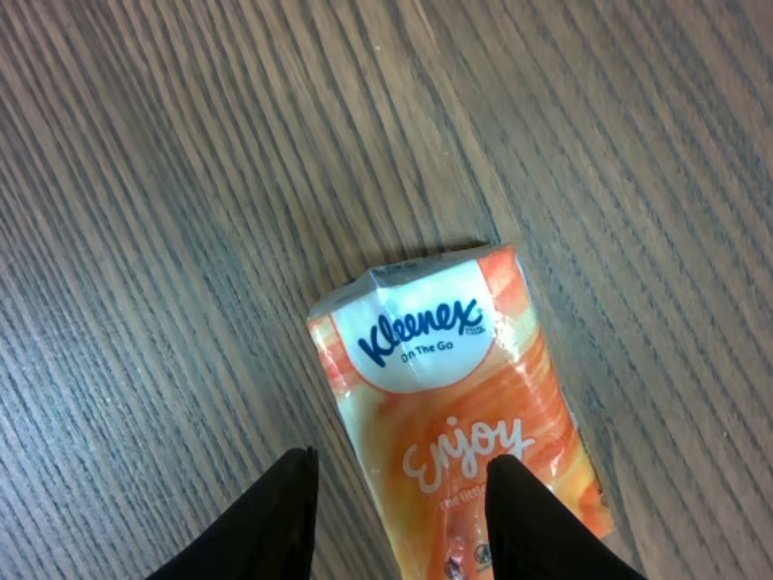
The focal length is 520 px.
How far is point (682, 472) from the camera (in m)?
0.15
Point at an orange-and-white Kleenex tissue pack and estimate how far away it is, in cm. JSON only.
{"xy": [427, 335], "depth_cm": 11.6}
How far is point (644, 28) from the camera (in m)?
0.14
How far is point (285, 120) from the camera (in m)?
0.14
